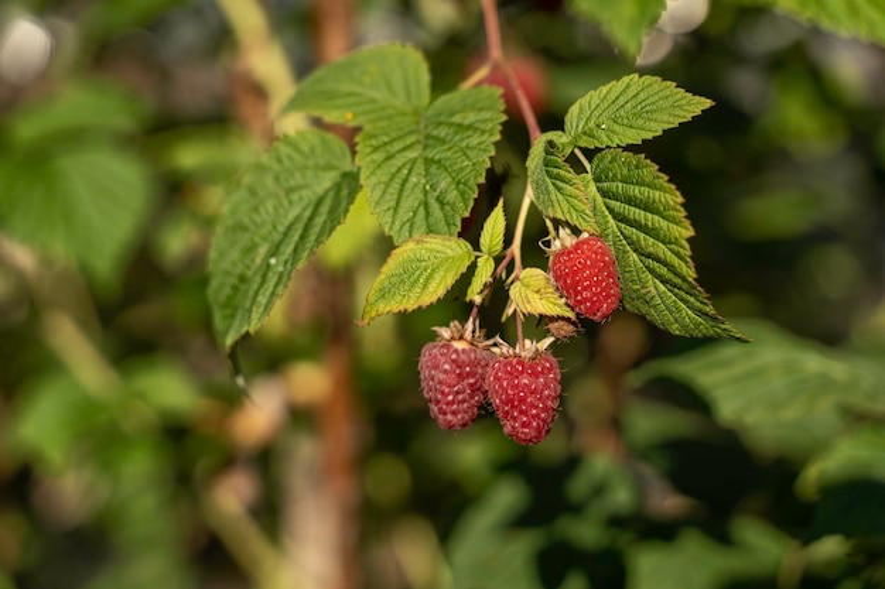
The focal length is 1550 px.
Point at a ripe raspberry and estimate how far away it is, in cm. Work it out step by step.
Location: (454, 377)
Endpoints: (453, 322), (454, 428)
Span in pixels = sqrt((454 - 453)^2 + (428 - 322)^2) = 106 px
Real span ≈ 2.6 cm
Distance from the camera = focal length * real span / span in pixels = 1550 * 2.6 / 106 = 38.0 cm
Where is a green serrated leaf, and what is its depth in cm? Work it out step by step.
Location: (274, 226)
Endpoints: (215, 331), (331, 136)
Span in pixels = sqrt((331 - 215)^2 + (331 - 136)^2) = 227 px
Real span ≈ 6.1 cm
Distance from the camera = focal length * real span / span in pixels = 1550 * 6.1 / 227 = 41.7 cm
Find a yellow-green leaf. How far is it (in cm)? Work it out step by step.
Location: (629, 112)
Endpoints: (566, 126), (704, 98)
Span in pixels = sqrt((704 - 566)^2 + (126 - 98)^2) = 141 px
Real span ≈ 3.3 cm
Distance from the camera = focal length * real span / span in pixels = 1550 * 3.3 / 141 = 36.3 cm
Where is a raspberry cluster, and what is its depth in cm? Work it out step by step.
Location: (523, 365)
Endpoints: (441, 427), (614, 257)
Span in pixels = sqrt((614 - 441)^2 + (427 - 257)^2) = 243 px
Real span ≈ 5.9 cm
Distance from the camera = focal length * real span / span in pixels = 1550 * 5.9 / 243 = 37.6 cm
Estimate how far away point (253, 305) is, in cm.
40.2
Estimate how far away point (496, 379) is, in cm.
38.0
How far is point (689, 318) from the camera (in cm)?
35.3
